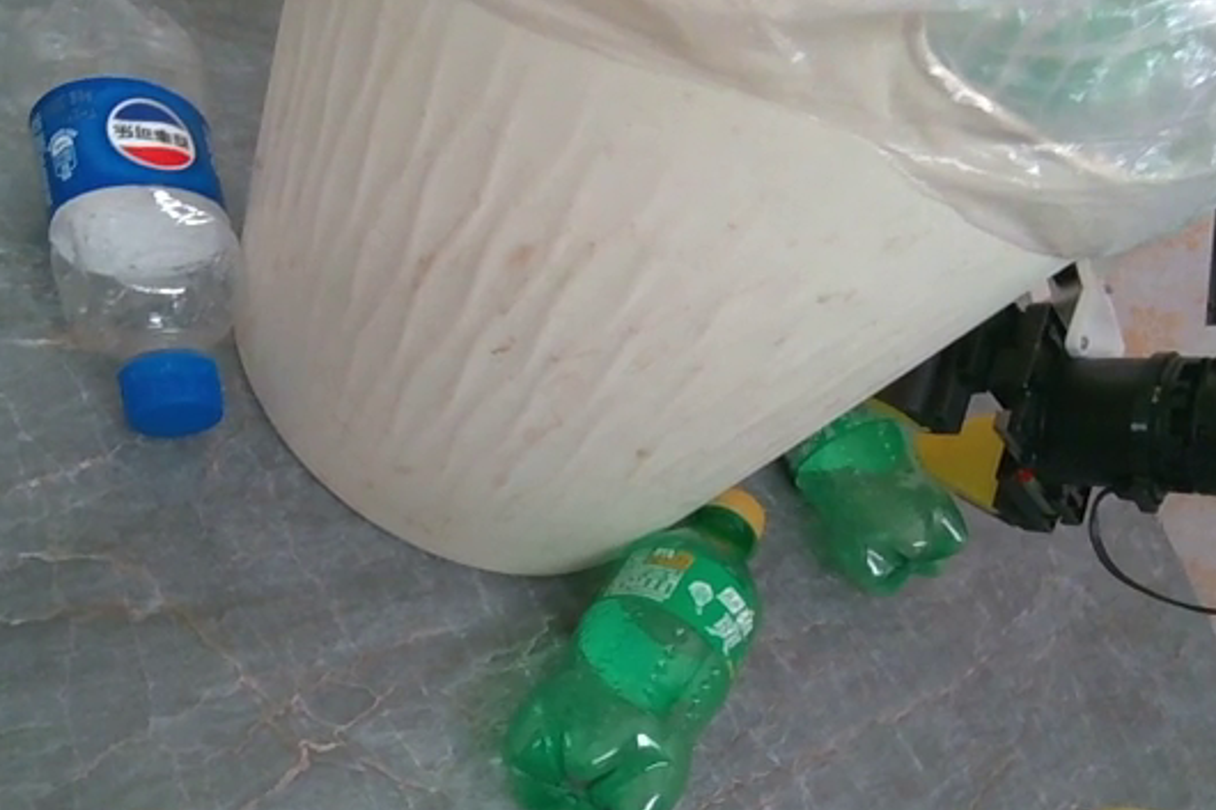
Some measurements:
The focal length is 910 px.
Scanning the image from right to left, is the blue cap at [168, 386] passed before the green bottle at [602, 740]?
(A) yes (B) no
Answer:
B
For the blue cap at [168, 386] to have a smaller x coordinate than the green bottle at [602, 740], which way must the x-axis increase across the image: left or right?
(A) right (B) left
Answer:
A
